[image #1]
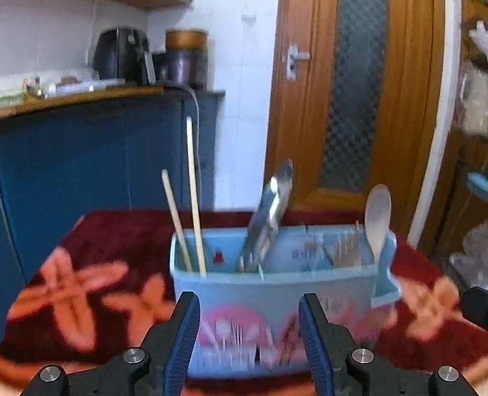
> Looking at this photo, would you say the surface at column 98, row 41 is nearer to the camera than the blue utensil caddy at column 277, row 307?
No.
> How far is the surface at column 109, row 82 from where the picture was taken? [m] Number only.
0.868
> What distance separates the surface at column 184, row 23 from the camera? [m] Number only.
1.448
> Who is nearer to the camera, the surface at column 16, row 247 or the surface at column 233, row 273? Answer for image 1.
surface at column 233, row 273
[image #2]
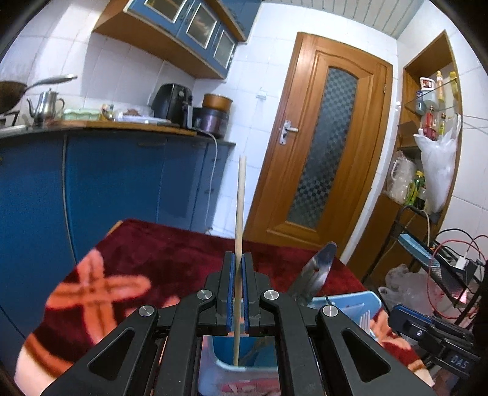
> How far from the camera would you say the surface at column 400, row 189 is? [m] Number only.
0.862
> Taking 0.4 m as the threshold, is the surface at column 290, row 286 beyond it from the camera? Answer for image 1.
No.
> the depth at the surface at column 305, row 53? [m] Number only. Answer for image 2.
1.000
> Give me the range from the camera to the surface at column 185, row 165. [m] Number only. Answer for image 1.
1.325
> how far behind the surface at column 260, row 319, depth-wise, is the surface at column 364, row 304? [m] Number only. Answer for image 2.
0.099
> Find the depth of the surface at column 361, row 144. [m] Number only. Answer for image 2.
1.126
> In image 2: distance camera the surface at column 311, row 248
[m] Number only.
1.408
